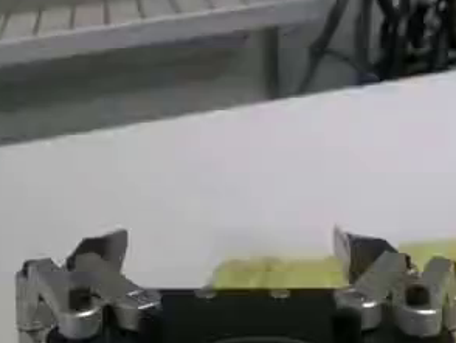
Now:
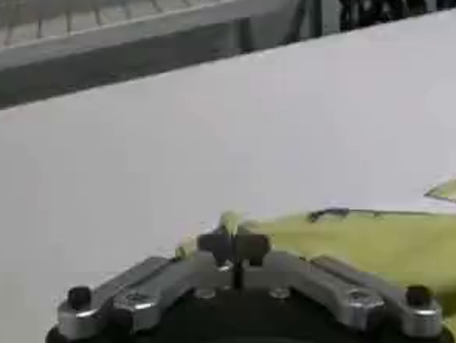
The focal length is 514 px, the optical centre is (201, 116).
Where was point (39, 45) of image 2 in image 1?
[36, 42]
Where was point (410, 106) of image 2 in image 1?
out of view
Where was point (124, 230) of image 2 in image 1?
out of view
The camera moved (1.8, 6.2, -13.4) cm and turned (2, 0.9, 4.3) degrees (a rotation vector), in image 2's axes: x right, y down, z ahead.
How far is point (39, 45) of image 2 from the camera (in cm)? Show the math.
Match in image 1: (36, 42)
Lens distortion: small
Without the rotation = (36, 42) rotated by (-2, -0.9, -4.3) degrees = (23, 73)
Disparity in y = 73 - 45 = 28 px
Pixels from centre = 73 - 116 = -43 px
Depth = (focal length × move down - pixels from centre × move ahead) / disparity = (514 × 6.2 - (-43) × (-13.4)) / 28 = (3186.8 - 576.2) / 28 = 2610.6 / 28 = 93.2 cm
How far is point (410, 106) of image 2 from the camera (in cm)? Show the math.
Match in image 1: out of view, so can't triangulate
Depth by eye ≈ 40.4 cm
